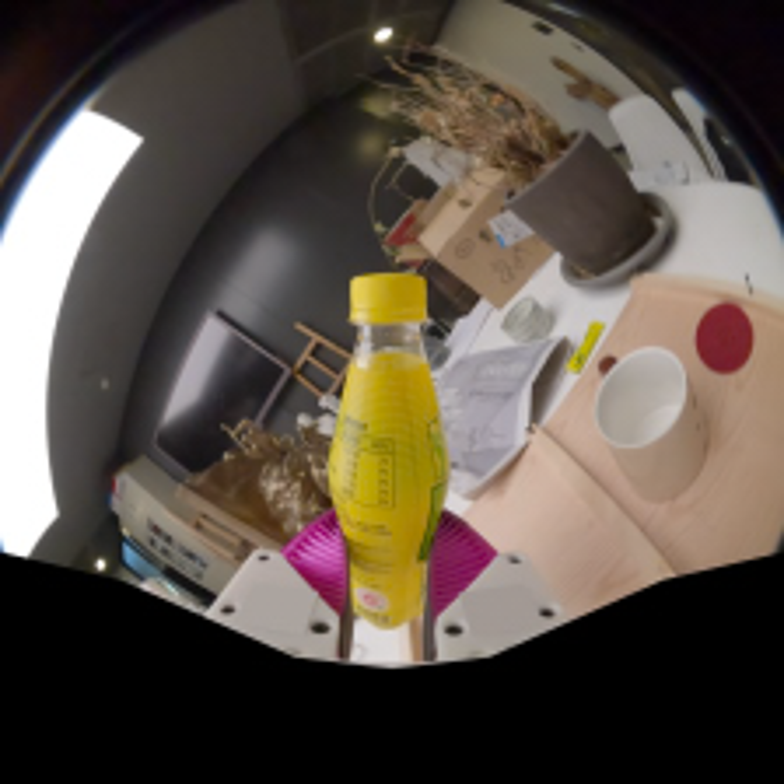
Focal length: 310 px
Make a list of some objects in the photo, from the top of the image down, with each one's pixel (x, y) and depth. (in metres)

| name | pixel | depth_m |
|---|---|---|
| grey plant pot | [582, 208] | 0.293 |
| cardboard box | [456, 222] | 0.634 |
| yellow marker | [593, 334] | 0.355 |
| black television | [225, 376] | 2.268 |

